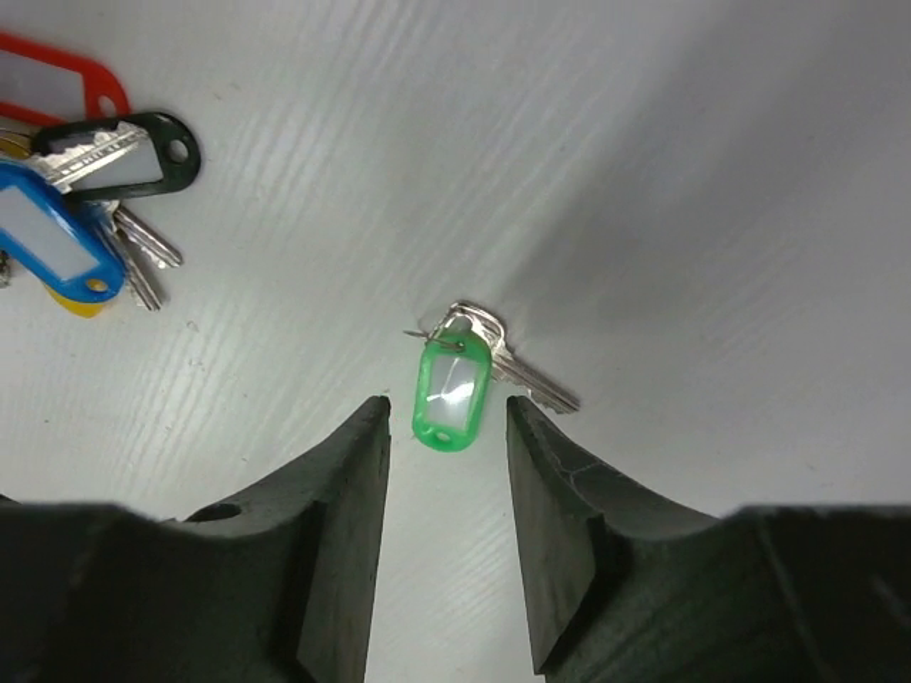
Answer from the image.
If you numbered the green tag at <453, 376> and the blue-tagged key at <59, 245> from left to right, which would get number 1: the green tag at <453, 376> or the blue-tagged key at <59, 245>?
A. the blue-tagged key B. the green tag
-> A
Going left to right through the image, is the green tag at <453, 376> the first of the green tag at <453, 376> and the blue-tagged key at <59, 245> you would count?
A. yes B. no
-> B
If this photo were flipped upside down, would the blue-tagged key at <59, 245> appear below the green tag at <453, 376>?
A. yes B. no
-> A
